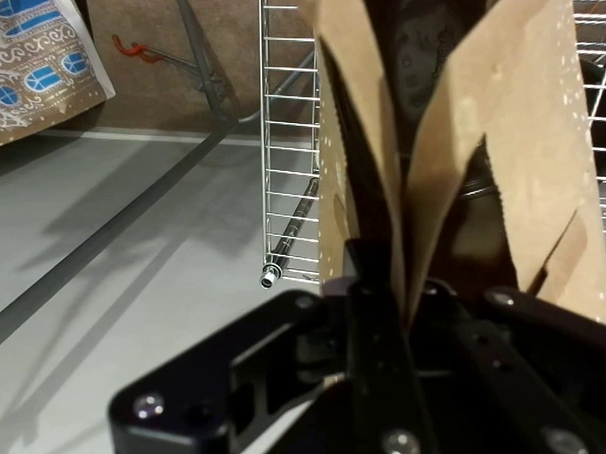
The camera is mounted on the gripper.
The surface at [110, 181] appears at a camera distance of 1297 mm.
In this image, the depth of the surface at [4, 193] is roughly 1234 mm.
Between the surface at [72, 99] and the surface at [4, 193], the distance is 967 mm.
The distance from the camera to the surface at [602, 429] is 82 mm.
The surface at [147, 269] appears at a camera distance of 893 mm.
Between the surface at [72, 99] and the surface at [45, 217], the one closer to the camera is the surface at [72, 99].
From the viewpoint of this photo, the surface at [157, 243] is 980 mm away.
The vector from the surface at [45, 217] to the surface at [157, 243] has a length of 347 mm.
